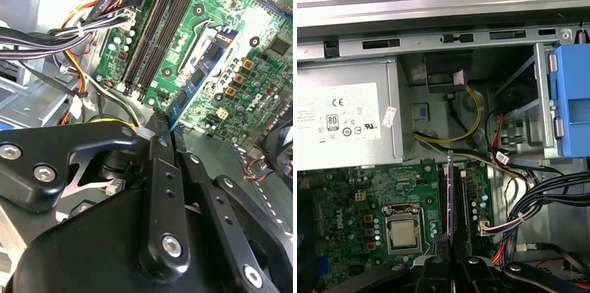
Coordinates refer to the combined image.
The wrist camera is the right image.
camera depth of the processor socket at x=403, y=233 (centimeters) = 31.1
point x=507, y=116 distance to camera (centimeters) = 28.0
depth reading for point x=412, y=102 (centimeters) = 33.3
point x=412, y=102 → the processor socket at x=403, y=233 length (centimeters) = 17.5
range to point x=326, y=95 (centimeters) = 17.8
